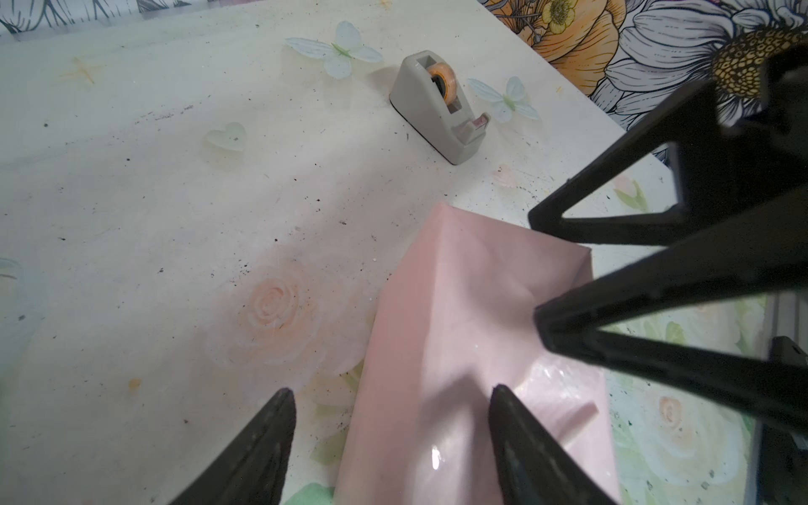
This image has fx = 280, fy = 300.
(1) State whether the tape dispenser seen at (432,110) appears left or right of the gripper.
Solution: From what I can see, right.
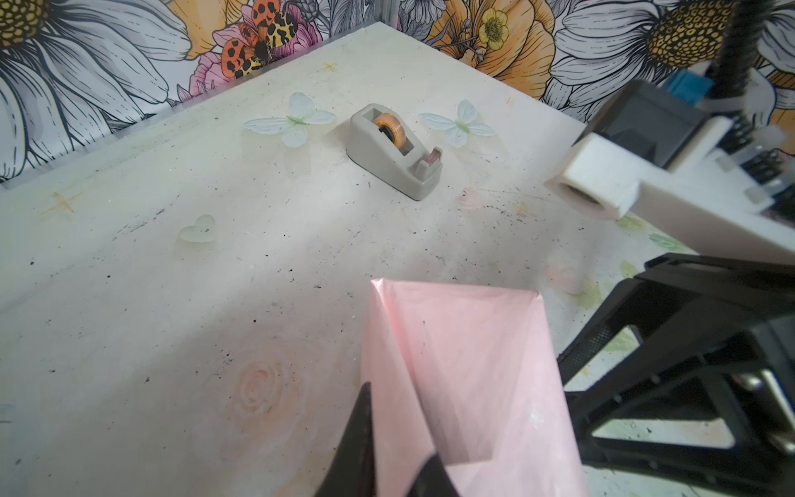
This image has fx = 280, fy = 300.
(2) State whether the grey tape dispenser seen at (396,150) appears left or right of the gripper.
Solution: From what I can see, right.
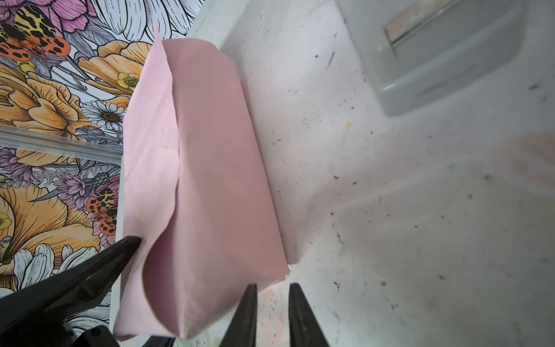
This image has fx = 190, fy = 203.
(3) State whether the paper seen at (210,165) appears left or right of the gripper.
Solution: From what I can see, left.
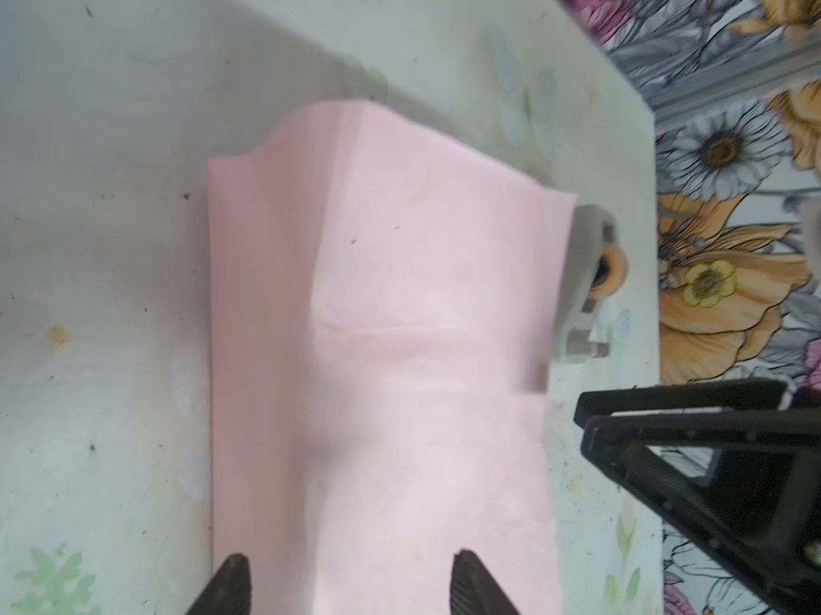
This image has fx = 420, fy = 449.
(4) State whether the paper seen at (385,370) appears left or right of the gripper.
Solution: From what I can see, right.
